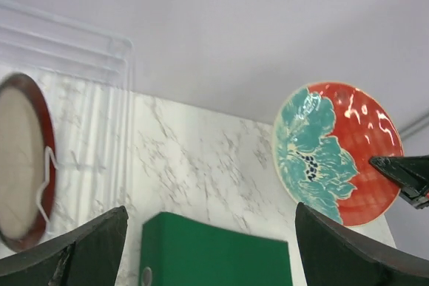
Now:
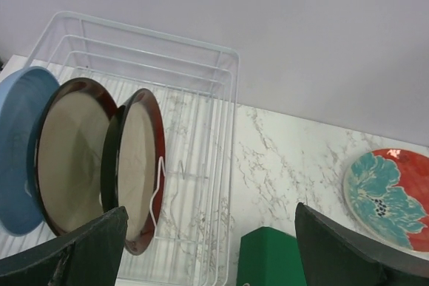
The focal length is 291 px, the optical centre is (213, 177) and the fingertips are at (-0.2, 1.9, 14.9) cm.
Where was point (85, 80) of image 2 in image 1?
out of view
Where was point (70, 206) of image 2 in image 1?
out of view
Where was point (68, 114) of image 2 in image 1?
out of view
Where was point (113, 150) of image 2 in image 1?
out of view
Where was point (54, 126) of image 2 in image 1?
out of view
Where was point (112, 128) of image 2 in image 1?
out of view
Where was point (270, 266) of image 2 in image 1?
[169, 248]
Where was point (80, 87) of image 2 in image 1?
out of view
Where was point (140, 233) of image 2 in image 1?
[28, 230]
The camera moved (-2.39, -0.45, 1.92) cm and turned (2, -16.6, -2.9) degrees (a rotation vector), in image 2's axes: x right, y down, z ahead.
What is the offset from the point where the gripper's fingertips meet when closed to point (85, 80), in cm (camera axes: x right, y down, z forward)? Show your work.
Match in image 1: out of view, so can't triangulate
Depth by eye ≈ 33.2 cm
Right of the camera ≈ -14.8 cm
Down from the camera ≈ -11.2 cm
From the fingertips = (right, down, depth) − fingertips = (-14.8, -11.2, 33.2) − (-0.2, 1.9, 14.9) = (-14.6, -13.1, 18.3) cm
Would the fingertips close on that exact spot? no
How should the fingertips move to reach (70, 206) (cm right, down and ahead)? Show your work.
Match in image 1: out of view, so can't triangulate
Depth by eye ≈ 34.1 cm
Right of the camera ≈ -16.9 cm
Down from the camera ≈ 3.5 cm
From the fingertips = (right, down, depth) − fingertips = (-16.9, 3.5, 34.1) − (-0.2, 1.9, 14.9) = (-16.7, 1.6, 19.2) cm
Would the fingertips close on that exact spot? no
